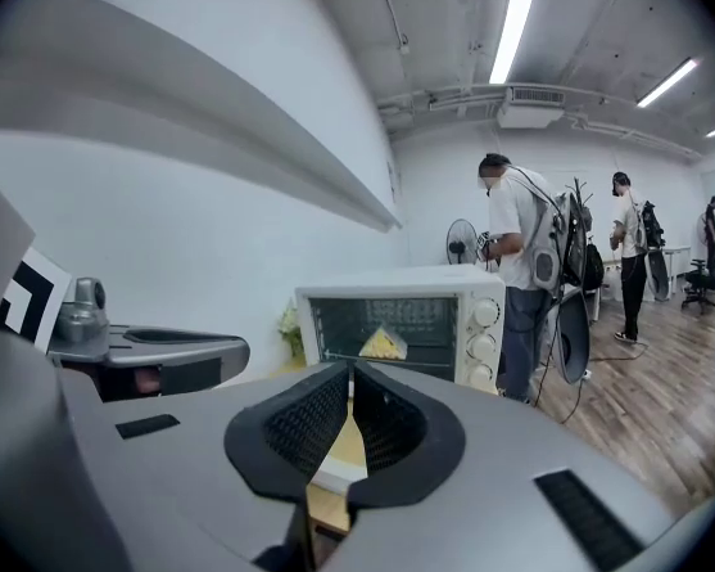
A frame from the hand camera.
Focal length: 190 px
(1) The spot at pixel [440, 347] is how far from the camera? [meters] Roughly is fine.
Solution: 0.53 meters
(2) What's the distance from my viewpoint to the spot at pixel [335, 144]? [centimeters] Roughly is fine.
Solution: 68 centimeters
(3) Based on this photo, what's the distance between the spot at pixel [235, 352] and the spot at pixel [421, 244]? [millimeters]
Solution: 3081 millimeters
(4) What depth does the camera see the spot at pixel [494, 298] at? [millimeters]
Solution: 292 millimeters
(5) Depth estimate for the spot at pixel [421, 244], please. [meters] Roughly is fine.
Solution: 2.91 meters
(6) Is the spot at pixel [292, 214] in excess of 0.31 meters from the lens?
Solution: Yes
